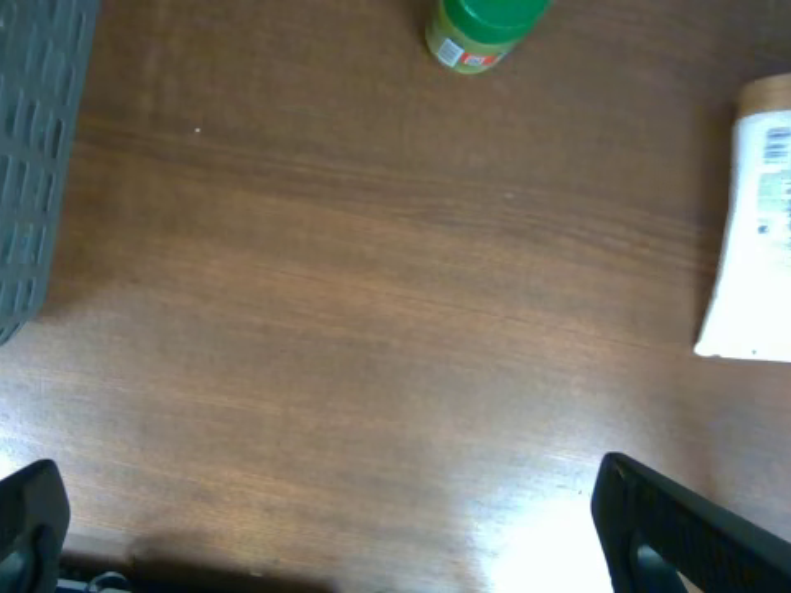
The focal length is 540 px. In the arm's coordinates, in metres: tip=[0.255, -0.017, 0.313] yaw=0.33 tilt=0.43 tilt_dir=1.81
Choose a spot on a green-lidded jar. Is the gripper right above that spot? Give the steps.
Green-lidded jar: at (477, 27)
Going straight down, the gripper lands at: (316, 330)
Offset right in the picture ≈ 0.101 m
Offset up in the picture ≈ 0.203 m
Picture right, in the arm's axes = (cos(yaw), sin(yaw)) = (cos(0.33), sin(0.33)) = (0.946, 0.324)
Picture up, in the arm's axes = (-sin(yaw), cos(yaw)) = (-0.324, 0.946)
Move = offset right × picture right + offset up × picture up = 0.101 × (0.946, 0.324) + 0.203 × (-0.324, 0.946) = (0.030, 0.225) m
Goal = tip + move = (0.255, -0.017) + (0.030, 0.225) = (0.285, 0.208) m
Length of the move = √(0.030² + 0.225²) = 0.227 m
Lined up (within 0.02 m)? 0.227 ≥ 0.02, so no
